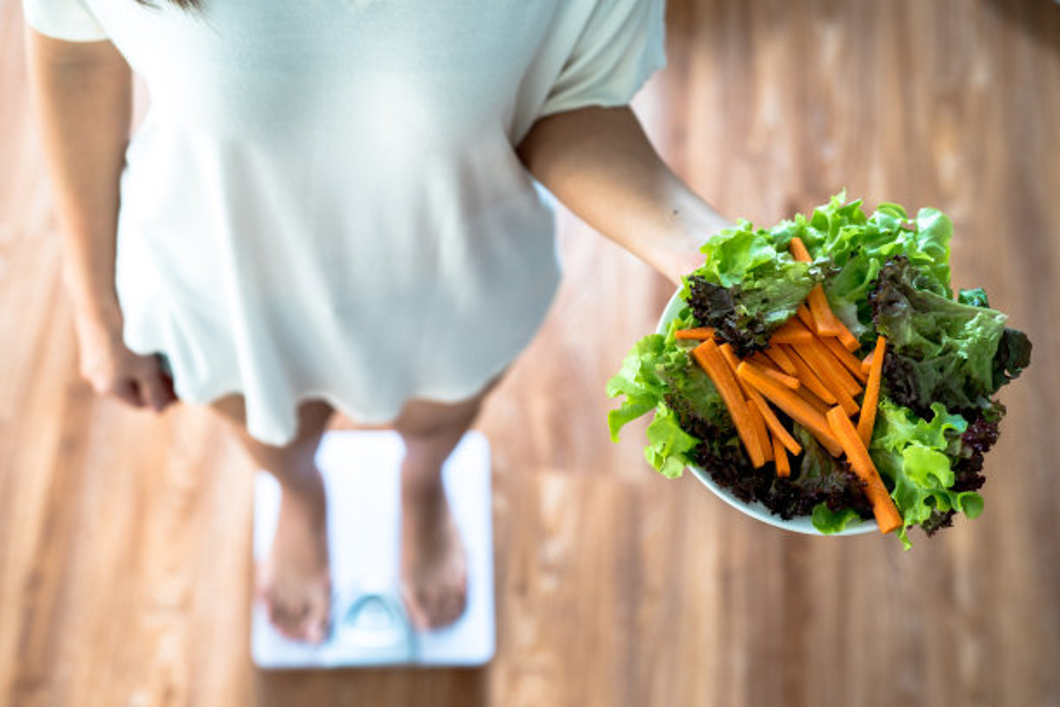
Query: Work out how long the carrot stick seen at (x=865, y=470) is.
A) 10 mm
B) 21 mm
C) 43 mm
D) 88 mm
Result: D
Query: How far is the plate of salad seen at (x=827, y=375) away from the carrot stick seen at (x=865, y=470)?
A) 304 mm
B) 184 mm
C) 111 mm
D) 68 mm
Result: D
Query: The plate of salad seen at (x=827, y=375): how wide?
A) 263 mm
B) 122 mm
C) 56 mm
Result: A
Query: need distance the white bowl seen at (x=756, y=505) to the bathroom scale seen at (x=378, y=558)
A) 9107 mm
B) 4197 mm
C) 1934 mm
D) 891 mm
Result: D
Query: how wide the bathroom scale seen at (x=378, y=558) is?
A) 162 mm
B) 509 mm
C) 287 mm
D) 92 mm
Result: C
Query: will need to grip the carrot stick seen at (x=865, y=470), how wide is it
No need to be exact.
Result: 13 mm
Query: Tell me which of the carrot stick seen at (x=865, y=470) and the bathroom scale seen at (x=378, y=558) is more distant from the lens.
A) the bathroom scale
B) the carrot stick
Result: A
